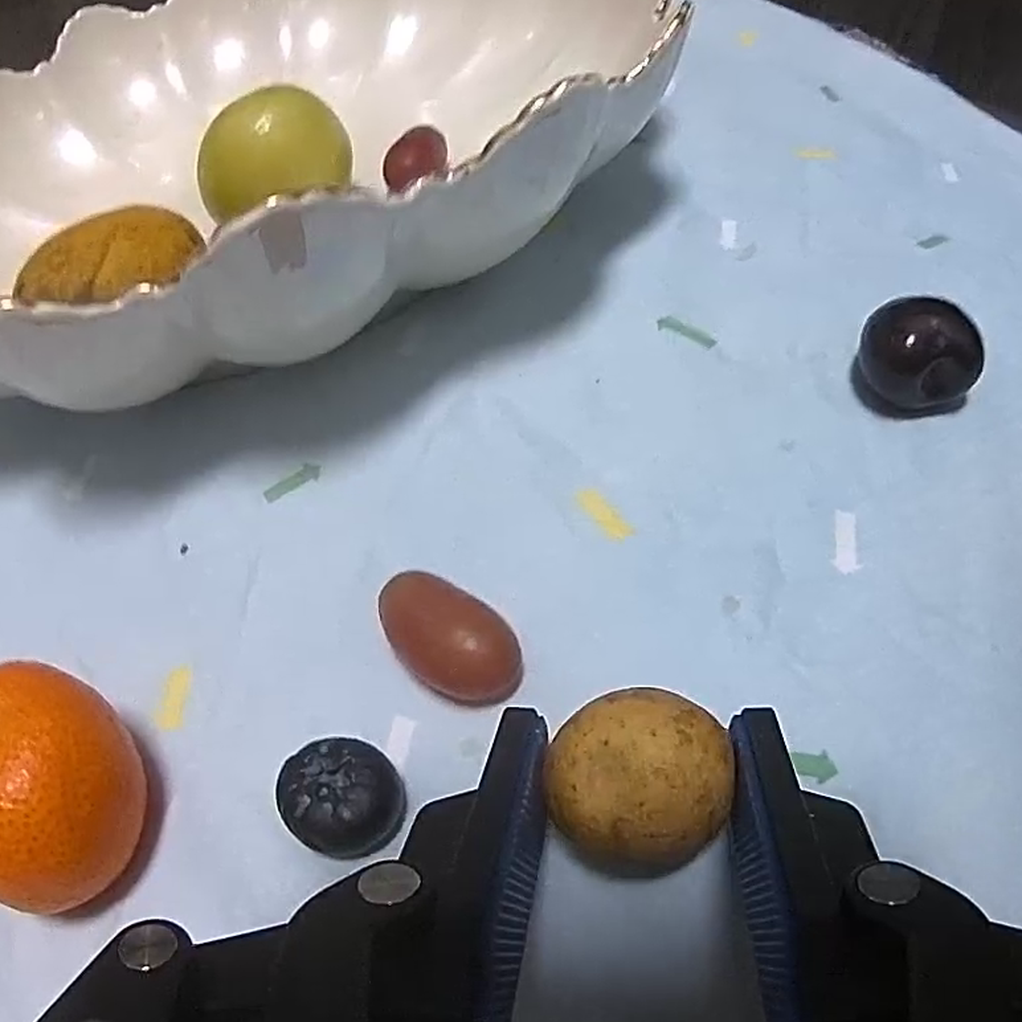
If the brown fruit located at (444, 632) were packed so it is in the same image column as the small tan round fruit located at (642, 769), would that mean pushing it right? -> Yes
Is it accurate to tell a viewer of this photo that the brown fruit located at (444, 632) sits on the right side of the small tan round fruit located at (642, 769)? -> No
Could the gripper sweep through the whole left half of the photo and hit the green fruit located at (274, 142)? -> Yes
